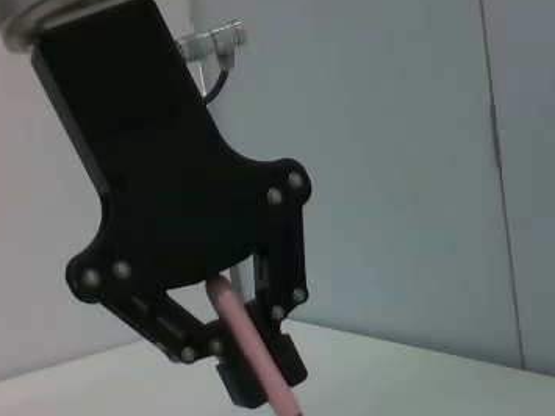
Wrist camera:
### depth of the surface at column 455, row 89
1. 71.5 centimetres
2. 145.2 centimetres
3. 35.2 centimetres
1. 71.5 centimetres

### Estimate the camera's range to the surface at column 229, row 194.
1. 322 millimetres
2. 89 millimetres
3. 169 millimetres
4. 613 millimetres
1. 322 millimetres

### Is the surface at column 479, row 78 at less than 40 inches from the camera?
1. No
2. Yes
2. Yes

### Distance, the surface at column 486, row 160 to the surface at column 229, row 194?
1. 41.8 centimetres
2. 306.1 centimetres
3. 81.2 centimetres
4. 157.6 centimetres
1. 41.8 centimetres

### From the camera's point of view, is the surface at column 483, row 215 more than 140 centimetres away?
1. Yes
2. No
2. No

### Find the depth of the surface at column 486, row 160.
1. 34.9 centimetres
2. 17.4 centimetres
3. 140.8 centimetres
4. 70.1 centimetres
4. 70.1 centimetres

